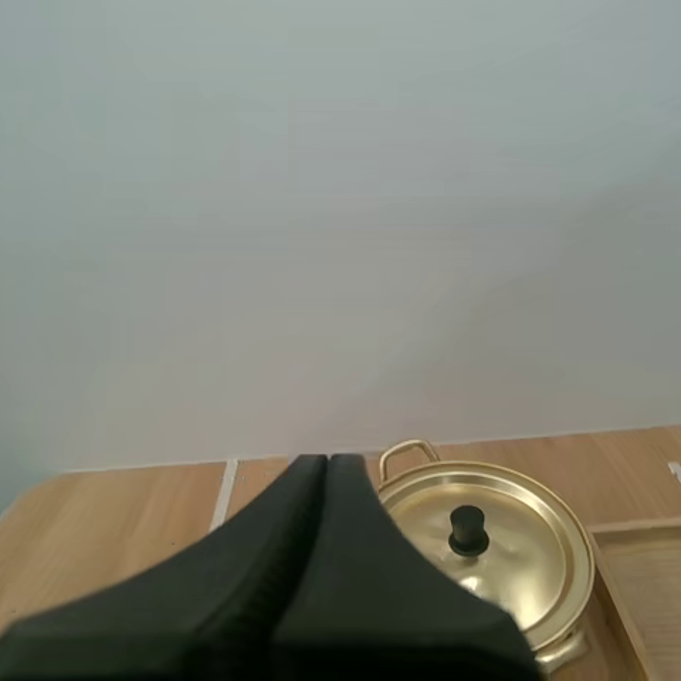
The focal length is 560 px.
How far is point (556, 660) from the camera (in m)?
0.29
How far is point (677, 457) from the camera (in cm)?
55.9
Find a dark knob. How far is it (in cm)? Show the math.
Pixel: (468, 539)
Edge pixels: (468, 505), (468, 555)
Size in pixels = 555 - 505 = 50 px
Real size ≈ 3.3 cm
Depth = focal length * real size / size in pixels = 560 * 3.3 / 50 = 37.0 cm
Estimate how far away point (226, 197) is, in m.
0.46
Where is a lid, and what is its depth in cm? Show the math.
Pixel: (497, 531)
Edge pixels: (419, 467), (585, 604)
Size in pixels = sqrt((585 - 419)^2 + (604 - 467)^2) = 215 px
Real size ≈ 15.7 cm
Depth = focal length * real size / size in pixels = 560 * 15.7 / 215 = 40.9 cm
